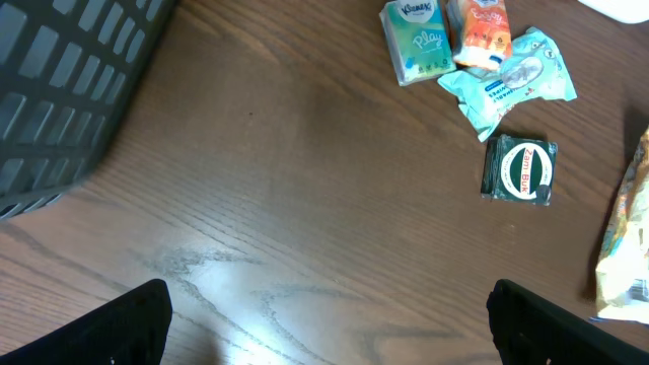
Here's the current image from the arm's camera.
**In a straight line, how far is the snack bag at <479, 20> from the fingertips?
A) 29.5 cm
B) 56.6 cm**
A)

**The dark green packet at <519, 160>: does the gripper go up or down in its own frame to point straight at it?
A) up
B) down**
B)

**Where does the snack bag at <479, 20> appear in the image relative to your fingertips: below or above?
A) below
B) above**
B)

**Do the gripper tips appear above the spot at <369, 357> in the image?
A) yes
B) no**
A)

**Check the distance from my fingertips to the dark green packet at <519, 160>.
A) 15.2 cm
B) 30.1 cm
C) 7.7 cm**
B)

